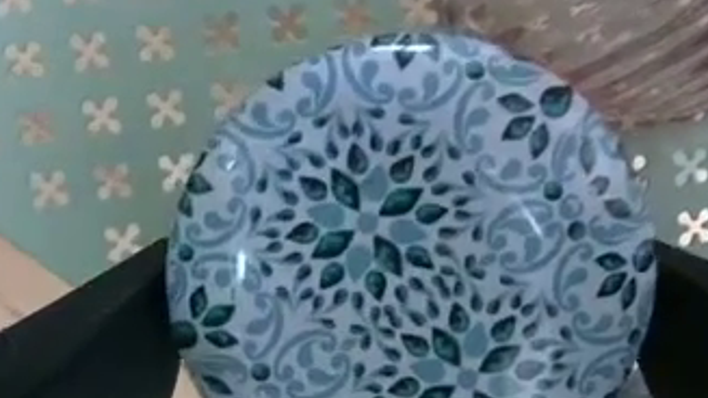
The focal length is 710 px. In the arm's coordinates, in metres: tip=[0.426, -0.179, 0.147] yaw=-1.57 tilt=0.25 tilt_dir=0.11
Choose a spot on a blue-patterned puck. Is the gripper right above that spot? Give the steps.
Blue-patterned puck: at (410, 258)
Going straight down, the gripper lands at: (423, 280)
Error right in the image ≈ -0.003 m
Error up in the image ≈ 0.008 m
Image right, in the arm's axes = (cos(yaw), sin(yaw)) = (cos(-1.57), sin(-1.57)) = (0.001, -1.000)
Image up, in the arm's axes = (-sin(yaw), cos(yaw)) = (1.000, 0.001)
Move = error right × image right + error up × image up = -0.003 × (0.001, -1.000) + 0.008 × (1.000, 0.001) = (0.008, 0.003) m
Target = tip + move = (0.426, -0.179) + (0.008, 0.003) = (0.434, -0.176) m
Distance to move = √(0.008² + 0.003²) = 0.009 m
Lined up (within 0.02 m)? 0.009 < 0.02, so yes
